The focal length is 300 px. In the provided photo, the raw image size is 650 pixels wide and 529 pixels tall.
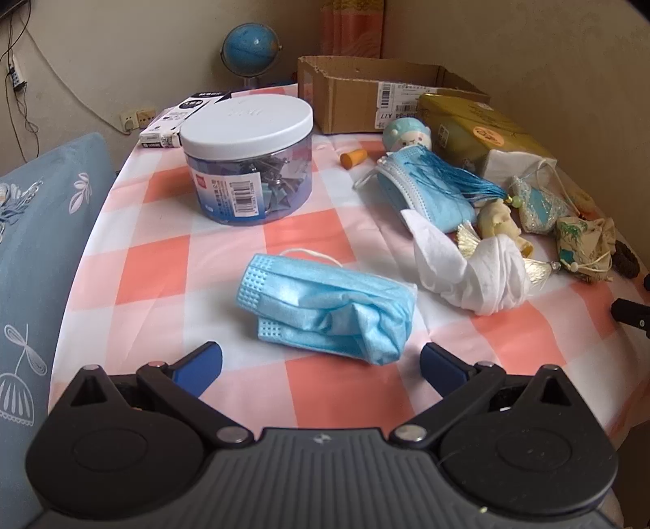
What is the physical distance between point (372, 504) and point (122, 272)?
219mm

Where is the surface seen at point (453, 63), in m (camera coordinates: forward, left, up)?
(0.482, -0.281, 0.445)

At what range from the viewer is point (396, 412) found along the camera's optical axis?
0.13 m

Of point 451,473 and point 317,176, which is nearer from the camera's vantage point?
point 451,473

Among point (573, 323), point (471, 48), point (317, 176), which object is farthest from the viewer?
point (471, 48)

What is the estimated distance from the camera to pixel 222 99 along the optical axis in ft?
1.23

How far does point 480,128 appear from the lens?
0.710ft

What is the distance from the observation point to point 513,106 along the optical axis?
378 millimetres

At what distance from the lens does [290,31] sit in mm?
930

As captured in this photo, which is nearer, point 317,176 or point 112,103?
point 317,176

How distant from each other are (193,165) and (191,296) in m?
0.09

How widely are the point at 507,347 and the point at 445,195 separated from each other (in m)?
0.12

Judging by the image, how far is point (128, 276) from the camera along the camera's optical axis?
7.38 inches

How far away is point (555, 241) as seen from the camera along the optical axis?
0.710 feet

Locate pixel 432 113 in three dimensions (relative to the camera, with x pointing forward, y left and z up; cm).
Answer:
(26.2, -11.2, 16.3)

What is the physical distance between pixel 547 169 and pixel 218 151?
0.28m

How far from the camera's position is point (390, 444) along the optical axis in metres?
0.06

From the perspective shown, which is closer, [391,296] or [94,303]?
[391,296]

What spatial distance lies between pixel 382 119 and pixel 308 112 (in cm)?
14.9

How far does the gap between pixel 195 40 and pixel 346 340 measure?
1.28 m

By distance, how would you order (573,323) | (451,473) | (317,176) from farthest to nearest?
(317,176)
(573,323)
(451,473)

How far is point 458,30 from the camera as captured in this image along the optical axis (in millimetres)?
423

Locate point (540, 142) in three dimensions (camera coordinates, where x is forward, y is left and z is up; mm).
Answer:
(347, -342, 204)
